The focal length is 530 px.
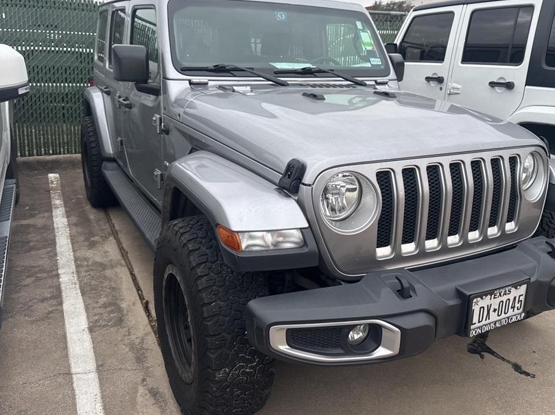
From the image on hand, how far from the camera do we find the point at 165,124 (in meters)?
3.16

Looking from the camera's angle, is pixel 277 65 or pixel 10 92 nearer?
pixel 10 92

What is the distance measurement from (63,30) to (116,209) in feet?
9.30

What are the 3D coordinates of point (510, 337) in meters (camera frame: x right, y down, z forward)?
(1.38, 0.77, 3.11)

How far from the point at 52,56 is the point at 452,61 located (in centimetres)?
488

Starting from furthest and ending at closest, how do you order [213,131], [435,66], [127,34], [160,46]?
[435,66]
[127,34]
[160,46]
[213,131]

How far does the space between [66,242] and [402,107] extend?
3.10 m

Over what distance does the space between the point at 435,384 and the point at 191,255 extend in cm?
146

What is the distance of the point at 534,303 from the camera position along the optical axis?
2140 millimetres

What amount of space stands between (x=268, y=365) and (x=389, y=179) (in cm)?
87

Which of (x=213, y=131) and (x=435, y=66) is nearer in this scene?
(x=213, y=131)

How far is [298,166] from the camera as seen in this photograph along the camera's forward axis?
1.95m

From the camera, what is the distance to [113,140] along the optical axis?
4727mm

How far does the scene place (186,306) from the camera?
219 centimetres

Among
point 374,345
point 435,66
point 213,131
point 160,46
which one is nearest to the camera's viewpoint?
point 374,345

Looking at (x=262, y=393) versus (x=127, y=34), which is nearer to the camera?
(x=262, y=393)

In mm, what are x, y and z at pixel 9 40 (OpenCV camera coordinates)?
(-3244, -2034, 6484)

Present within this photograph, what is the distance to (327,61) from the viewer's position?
346 centimetres

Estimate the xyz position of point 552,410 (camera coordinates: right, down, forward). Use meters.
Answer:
(1.30, 0.96, 2.48)

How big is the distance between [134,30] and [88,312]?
1981mm

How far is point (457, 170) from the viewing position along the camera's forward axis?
7.09 ft

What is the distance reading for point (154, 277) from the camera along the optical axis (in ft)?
8.04

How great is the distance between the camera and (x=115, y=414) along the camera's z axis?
8.10 ft
